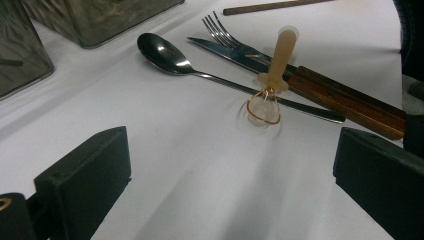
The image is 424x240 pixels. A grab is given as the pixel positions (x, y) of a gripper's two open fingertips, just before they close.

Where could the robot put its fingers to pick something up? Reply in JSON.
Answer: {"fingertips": [[149, 77], [178, 47]]}

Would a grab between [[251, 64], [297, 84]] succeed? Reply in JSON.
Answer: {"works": true}

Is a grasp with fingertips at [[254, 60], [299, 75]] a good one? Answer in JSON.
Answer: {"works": true}

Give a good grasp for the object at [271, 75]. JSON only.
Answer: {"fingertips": [[256, 66], [293, 80]]}

